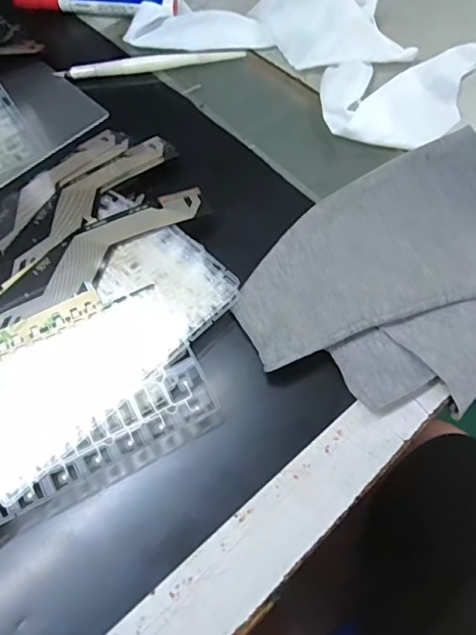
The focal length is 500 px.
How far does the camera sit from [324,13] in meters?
0.373

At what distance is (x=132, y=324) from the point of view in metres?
0.264

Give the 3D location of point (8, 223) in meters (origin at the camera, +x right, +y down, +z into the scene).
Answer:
(-0.133, -0.054, 0.292)

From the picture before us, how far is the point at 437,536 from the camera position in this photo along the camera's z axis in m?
0.568

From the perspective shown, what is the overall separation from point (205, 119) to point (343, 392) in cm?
21.9

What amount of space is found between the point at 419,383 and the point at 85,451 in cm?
16.9

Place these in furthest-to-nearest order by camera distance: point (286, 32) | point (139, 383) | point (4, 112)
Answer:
1. point (286, 32)
2. point (4, 112)
3. point (139, 383)

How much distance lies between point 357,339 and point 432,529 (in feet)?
1.349

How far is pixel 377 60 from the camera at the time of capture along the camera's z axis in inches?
14.56

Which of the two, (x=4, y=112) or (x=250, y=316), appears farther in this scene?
(x=4, y=112)

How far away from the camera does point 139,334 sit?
262 millimetres

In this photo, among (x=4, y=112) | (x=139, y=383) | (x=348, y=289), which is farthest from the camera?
(x=4, y=112)

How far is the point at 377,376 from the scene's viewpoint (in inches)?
10.36

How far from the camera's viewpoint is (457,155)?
0.969 feet

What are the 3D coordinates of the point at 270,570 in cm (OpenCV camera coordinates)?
(1.5, 11.5, 22.9)

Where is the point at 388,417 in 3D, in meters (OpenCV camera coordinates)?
(0.077, 0.051, 0.257)

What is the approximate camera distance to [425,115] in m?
0.353

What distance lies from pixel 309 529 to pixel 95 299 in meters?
0.157

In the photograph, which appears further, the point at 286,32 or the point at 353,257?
the point at 286,32

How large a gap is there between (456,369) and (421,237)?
0.271 ft

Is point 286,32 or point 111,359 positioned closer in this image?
point 111,359

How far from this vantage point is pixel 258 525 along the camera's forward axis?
0.778 ft

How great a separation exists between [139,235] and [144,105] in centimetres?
13.8
